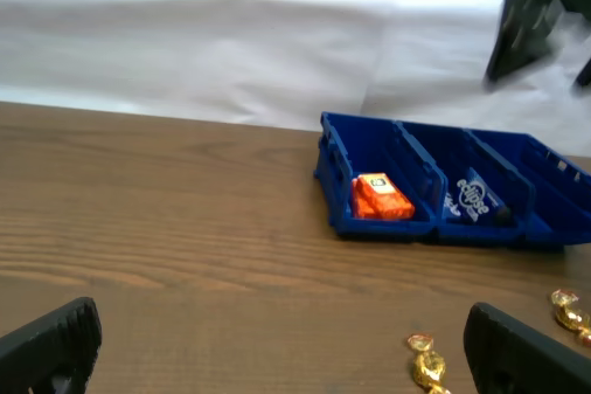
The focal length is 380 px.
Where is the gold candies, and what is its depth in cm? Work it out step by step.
Position in the image: (426, 363)
Endpoints: (412, 367), (444, 361)
Span in pixels = sqrt((444 - 412)^2 + (367 - 361)^2) = 33 px
Actual span: about 2.5 cm
Depth = focal length * actual span / span in pixels = 380 * 2.5 / 33 = 28.8 cm
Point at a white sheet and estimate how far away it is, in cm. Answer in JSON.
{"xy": [143, 43], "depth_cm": 54.7}
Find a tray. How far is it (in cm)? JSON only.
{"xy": [575, 195], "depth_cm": 42.4}
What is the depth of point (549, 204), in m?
0.45
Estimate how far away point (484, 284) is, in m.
0.37
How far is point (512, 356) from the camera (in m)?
0.07
